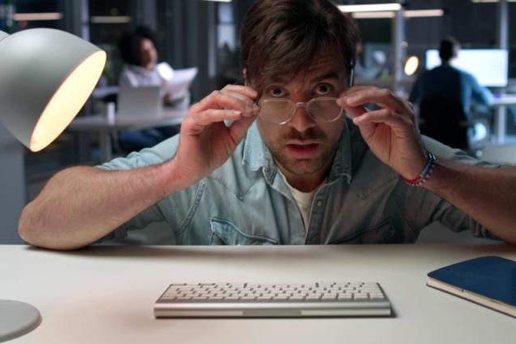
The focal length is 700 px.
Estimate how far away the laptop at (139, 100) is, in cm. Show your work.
Edges: (117, 101), (162, 101)
Actual span: about 36.3 cm
Span in the image = 162 - 117 = 45 px
Depth = focal length * actual span / span in the image = 700 * 36.3 / 45 = 564.7 cm
